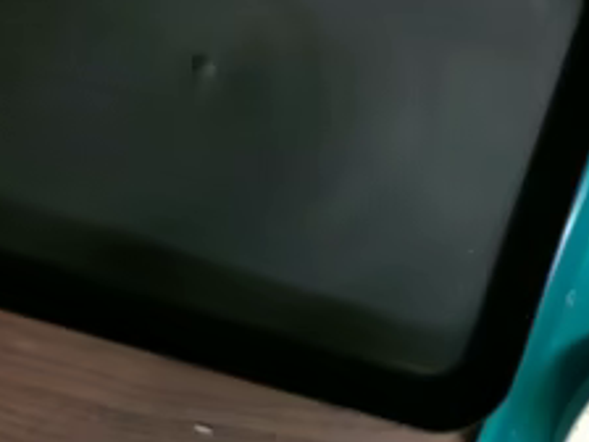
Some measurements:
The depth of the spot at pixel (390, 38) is 30.9 centimetres.
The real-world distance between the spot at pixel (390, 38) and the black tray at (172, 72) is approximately 7.7 centimetres.
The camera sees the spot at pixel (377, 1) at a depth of 30.8 centimetres.
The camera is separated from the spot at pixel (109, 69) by 31.6 centimetres.
